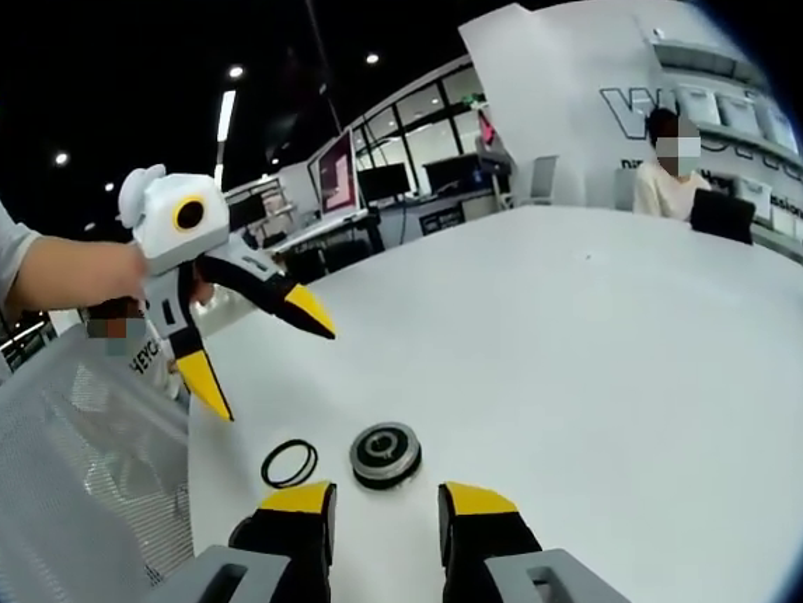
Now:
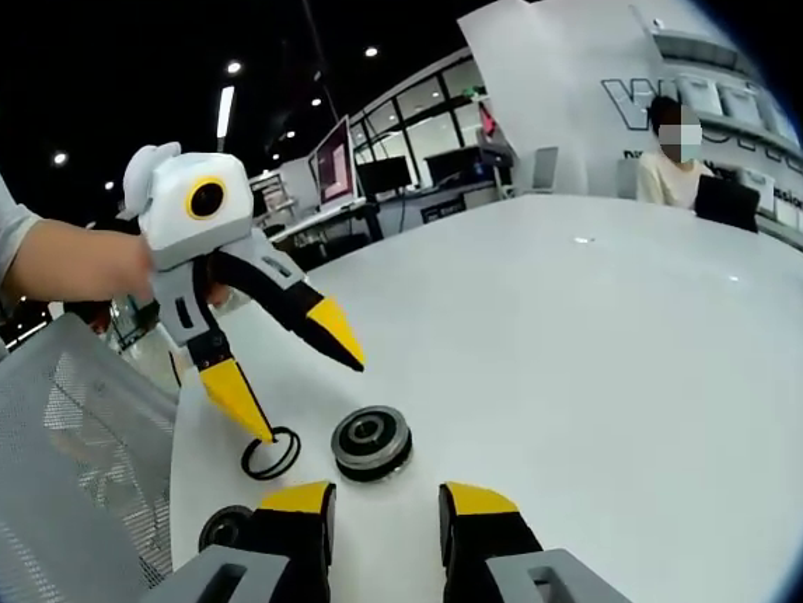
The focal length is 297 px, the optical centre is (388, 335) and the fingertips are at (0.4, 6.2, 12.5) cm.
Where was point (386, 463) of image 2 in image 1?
[399, 474]
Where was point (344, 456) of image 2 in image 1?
[361, 467]
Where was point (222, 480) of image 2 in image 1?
[242, 490]
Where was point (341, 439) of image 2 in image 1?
[358, 452]
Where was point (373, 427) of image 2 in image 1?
[388, 442]
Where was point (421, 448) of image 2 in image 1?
[427, 459]
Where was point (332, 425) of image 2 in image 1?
[350, 439]
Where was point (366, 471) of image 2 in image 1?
[380, 481]
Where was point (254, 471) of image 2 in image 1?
[273, 481]
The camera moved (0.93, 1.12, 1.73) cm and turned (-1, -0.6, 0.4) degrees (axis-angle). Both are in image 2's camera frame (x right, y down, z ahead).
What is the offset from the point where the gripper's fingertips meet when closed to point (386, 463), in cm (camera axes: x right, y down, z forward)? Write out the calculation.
Same point in image 1: (399, 474)
Lens distortion: too large to triangulate
Depth ≈ 13.3 cm
Right of the camera ≈ -0.1 cm
Down from the camera ≈ 6.1 cm
From the fingertips = (right, down, depth) - fingertips = (-0.1, 6.1, 13.3) - (0.4, 6.2, 12.5) = (-0.5, -0.1, 0.8) cm
Between the fingers? maybe
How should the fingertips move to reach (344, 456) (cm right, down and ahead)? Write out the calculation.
Same point in image 1: (361, 467)
Lens distortion: too large to triangulate
Depth ≈ 13.8 cm
Right of the camera ≈ -2.2 cm
Down from the camera ≈ 6.0 cm
From the fingertips = (right, down, depth) - fingertips = (-2.2, 6.0, 13.8) - (0.4, 6.2, 12.5) = (-2.6, -0.2, 1.3) cm
Between the fingers? maybe
